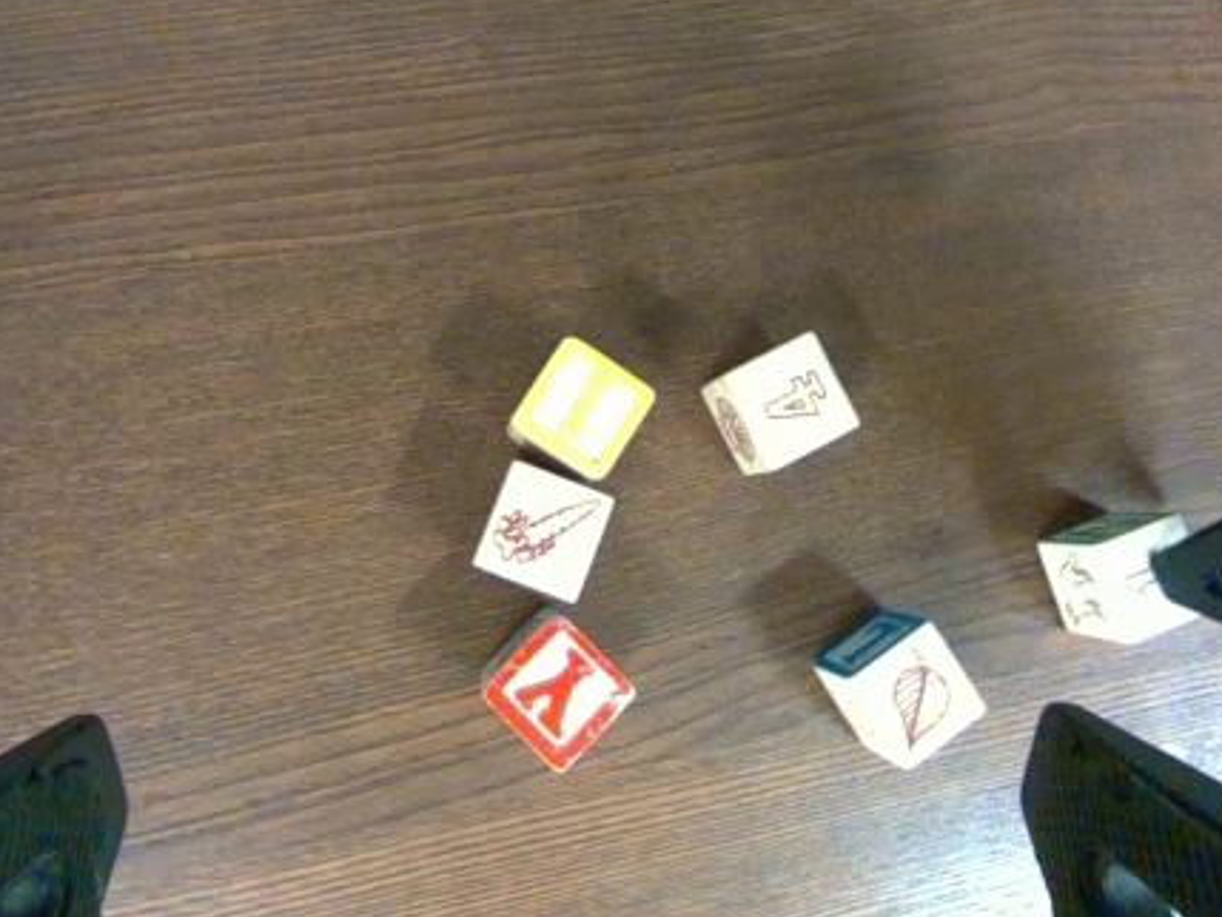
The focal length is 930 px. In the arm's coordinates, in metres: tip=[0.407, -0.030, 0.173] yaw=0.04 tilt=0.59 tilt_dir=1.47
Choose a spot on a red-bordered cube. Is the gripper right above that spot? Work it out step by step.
Red-bordered cube: at (556, 687)
Spot straight below the gripper: (524, 630)
Error right in the image ≈ 0.008 m
Error up in the image ≈ -0.014 m
Image right, in the arm's axes = (cos(yaw), sin(yaw)) = (cos(0.04), sin(0.04)) = (0.999, 0.040)
Image up, in the arm's axes = (-sin(yaw), cos(yaw)) = (-0.040, 0.999)
Move = error right * image right + error up * image up = 0.008 * (0.999, 0.040) + (-0.014) * (-0.040, 0.999) = (0.009, -0.014) m
Target = tip + move = (0.407, -0.030) + (0.009, -0.014) = (0.416, -0.044) m
Distance to move = sqrt(0.009^2 + (-0.014)^2) = 0.017 m
Lined up (within 0.02 m)? 0.017 < 0.02, so yes
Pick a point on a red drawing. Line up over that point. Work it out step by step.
Red drawing: at (525, 548)
Spot straight below the gripper: (524, 630)
Error right in the image ≈ -0.001 m
Error up in the image ≈ 0.022 m
Image right, in the arm's axes = (cos(yaw), sin(yaw)) = (cos(0.04), sin(0.04)) = (0.999, 0.040)
Image up, in the arm's axes = (-sin(yaw), cos(yaw)) = (-0.040, 0.999)
Move = error right * image right + error up * image up = -0.001 * (0.999, 0.040) + 0.022 * (-0.040, 0.999) = (-0.002, 0.022) m
Target = tip + move = (0.407, -0.030) + (-0.002, 0.022) = (0.405, -0.008) m
Distance to move = sqrt((-0.002)^2 + 0.022^2) = 0.022 m
Lined up before moving (within 0.02 m)? 0.022 >= 0.02, so no
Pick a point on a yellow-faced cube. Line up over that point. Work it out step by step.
Yellow-faced cube: at (582, 414)
Spot straight below the gripper: (524, 630)
Error right in the image ≈ 0.014 m
Error up in the image ≈ 0.058 m
Image right, in the arm's axes = (cos(yaw), sin(yaw)) = (cos(0.04), sin(0.04)) = (0.999, 0.040)
Image up, in the arm's axes = (-sin(yaw), cos(yaw)) = (-0.040, 0.999)
Move = error right * image right + error up * image up = 0.014 * (0.999, 0.040) + 0.058 * (-0.040, 0.999) = (0.012, 0.059) m
Target = tip + move = (0.407, -0.030) + (0.012, 0.059) = (0.419, 0.029) m
Distance to move = sqrt(0.012^2 + 0.059^2) = 0.060 m
Lined up before moving (within 0.02 m)? 0.060 >= 0.02, so no
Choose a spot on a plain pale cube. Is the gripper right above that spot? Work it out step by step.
Plain pale cube: at (779, 402)
Spot straight below the gripper: (524, 630)
Error right in the image ≈ 0.070 m
Error up in the image ≈ 0.062 m
Image right, in the arm's axes = (cos(yaw), sin(yaw)) = (cos(0.04), sin(0.04)) = (0.999, 0.040)
Image up, in the arm's axes = (-sin(yaw), cos(yaw)) = (-0.040, 0.999)
Move = error right * image right + error up * image up = 0.070 * (0.999, 0.040) + 0.062 * (-0.040, 0.999) = (0.067, 0.065) m
Target = tip + move = (0.407, -0.030) + (0.067, 0.065) = (0.474, 0.035) m
Distance to move = sqrt(0.067^2 + 0.065^2) = 0.093 m
Lined up (within 0.02 m)? 0.093 >= 0.02, so no
